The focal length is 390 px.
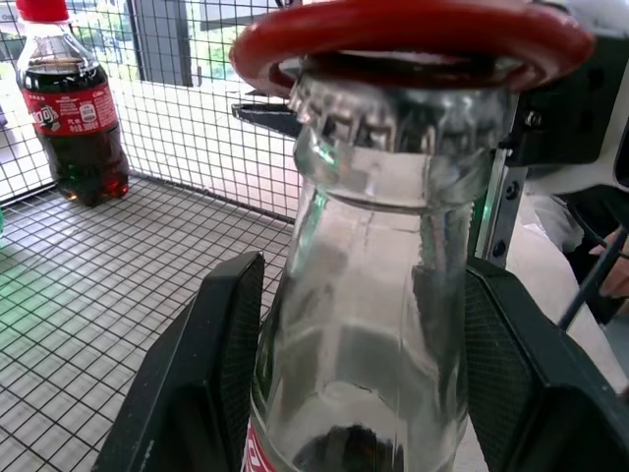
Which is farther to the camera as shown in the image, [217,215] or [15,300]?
[217,215]

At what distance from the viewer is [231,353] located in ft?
0.224

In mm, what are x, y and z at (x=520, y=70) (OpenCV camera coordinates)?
(33, -27, 61)

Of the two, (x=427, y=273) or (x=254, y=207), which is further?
(x=254, y=207)

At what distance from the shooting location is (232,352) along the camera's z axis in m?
0.069

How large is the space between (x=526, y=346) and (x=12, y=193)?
0.414m

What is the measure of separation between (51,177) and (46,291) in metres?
0.128

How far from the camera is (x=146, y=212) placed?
1.139 feet

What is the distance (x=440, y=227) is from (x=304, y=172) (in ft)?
0.089

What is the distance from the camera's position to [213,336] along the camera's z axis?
6.6 cm

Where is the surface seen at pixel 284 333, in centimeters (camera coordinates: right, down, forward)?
(-0.6, 1.9, 7.7)

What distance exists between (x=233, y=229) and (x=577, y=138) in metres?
0.264

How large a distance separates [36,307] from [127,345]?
7.3 cm

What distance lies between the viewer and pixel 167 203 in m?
0.363

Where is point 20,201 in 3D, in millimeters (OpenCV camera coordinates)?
(-262, -33, 340)

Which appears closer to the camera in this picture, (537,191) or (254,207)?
(537,191)

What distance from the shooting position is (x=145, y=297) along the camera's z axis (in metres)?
0.260

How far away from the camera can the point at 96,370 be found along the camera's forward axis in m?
0.213

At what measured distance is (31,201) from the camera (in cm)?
34.5

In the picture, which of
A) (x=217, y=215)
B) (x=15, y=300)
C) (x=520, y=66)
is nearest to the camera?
(x=520, y=66)

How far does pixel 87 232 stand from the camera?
315mm

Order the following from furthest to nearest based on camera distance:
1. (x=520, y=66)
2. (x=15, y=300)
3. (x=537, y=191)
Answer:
(x=15, y=300)
(x=537, y=191)
(x=520, y=66)

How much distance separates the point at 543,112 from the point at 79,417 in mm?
238
